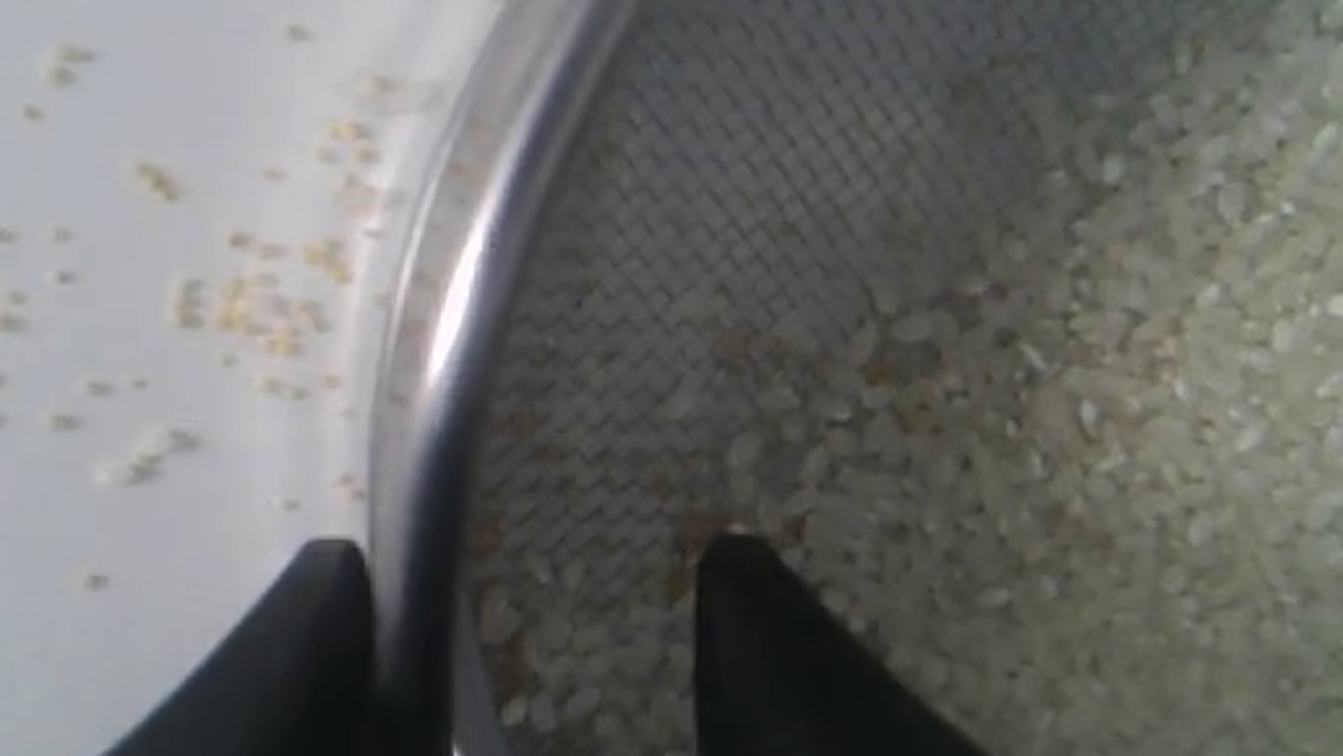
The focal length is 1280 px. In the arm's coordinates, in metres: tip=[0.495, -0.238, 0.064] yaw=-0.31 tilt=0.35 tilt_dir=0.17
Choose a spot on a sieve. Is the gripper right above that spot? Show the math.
Sieve: pixel (770, 74)
Where the gripper would land: (472, 545)
Gap right in the picture: about 0.034 m
Gap up in the picture: about 0.050 m
Picture right, in the arm's axes = (cos(yaw), sin(yaw)) = (cos(-0.31), sin(-0.31)) = (0.952, -0.305)
Picture up, in the arm's axes = (-sin(yaw), cos(yaw)) = (0.305, 0.952)
Move = gap right * picture right + gap up * picture up = 0.034 * (0.952, -0.305) + 0.050 * (0.305, 0.952) = (0.048, 0.037) m
New position = tip + move = (0.495, -0.238) + (0.048, 0.037) = (0.543, -0.201) m
Distance to move = sqrt(0.048^2 + 0.037^2) = 0.061 m
Lined up (within 0.02 m)? 0.061 >= 0.02, so no
